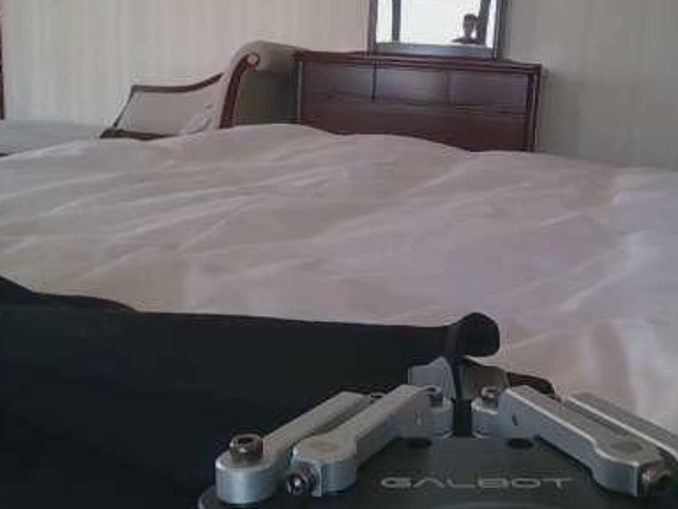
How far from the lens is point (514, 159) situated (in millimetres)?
1365

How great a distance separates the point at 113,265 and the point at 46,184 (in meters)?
0.37

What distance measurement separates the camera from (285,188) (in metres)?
0.88

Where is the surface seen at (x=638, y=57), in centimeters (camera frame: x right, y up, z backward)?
(146.2, 96.3, -319.0)

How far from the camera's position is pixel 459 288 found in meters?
0.55

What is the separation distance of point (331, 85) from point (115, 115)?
5.256 ft

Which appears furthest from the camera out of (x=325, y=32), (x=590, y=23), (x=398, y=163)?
(x=325, y=32)

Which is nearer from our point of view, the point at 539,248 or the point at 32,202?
the point at 539,248

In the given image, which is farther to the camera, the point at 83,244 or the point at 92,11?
the point at 92,11

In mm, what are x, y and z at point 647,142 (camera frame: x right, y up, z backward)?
(1531, 555, -3261)

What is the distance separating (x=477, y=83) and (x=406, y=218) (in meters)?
2.44

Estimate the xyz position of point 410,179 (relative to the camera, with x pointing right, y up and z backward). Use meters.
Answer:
(0.108, 0.111, -1.019)

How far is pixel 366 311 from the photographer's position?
0.49 m

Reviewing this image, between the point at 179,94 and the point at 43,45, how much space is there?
104.7 centimetres

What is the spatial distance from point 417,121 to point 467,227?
8.277 feet

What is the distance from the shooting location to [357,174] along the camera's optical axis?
991mm

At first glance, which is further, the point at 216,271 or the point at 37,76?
the point at 37,76

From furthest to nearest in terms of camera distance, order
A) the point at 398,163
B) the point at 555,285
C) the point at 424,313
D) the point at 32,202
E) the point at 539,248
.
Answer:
the point at 398,163, the point at 32,202, the point at 539,248, the point at 555,285, the point at 424,313

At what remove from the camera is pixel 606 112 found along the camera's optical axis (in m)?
3.30

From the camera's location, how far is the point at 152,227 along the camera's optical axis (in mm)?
662

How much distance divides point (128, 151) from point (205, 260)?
0.60 m

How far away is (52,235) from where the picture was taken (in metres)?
0.61

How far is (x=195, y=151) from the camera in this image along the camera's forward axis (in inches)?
50.26
